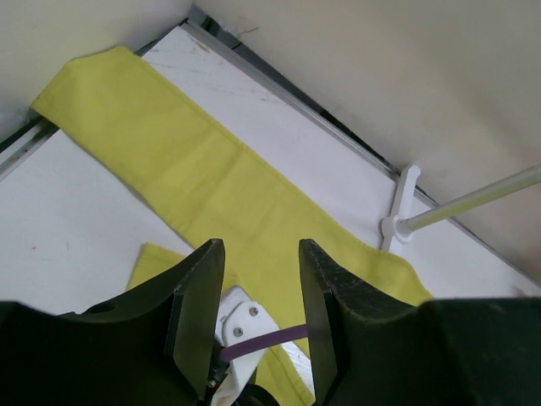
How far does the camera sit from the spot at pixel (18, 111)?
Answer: 418 millimetres
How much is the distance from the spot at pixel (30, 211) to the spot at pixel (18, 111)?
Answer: 142 millimetres
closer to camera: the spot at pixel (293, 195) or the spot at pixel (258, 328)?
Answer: the spot at pixel (258, 328)
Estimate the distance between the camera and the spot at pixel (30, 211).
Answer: 368 millimetres
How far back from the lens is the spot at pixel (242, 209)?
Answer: 497 millimetres
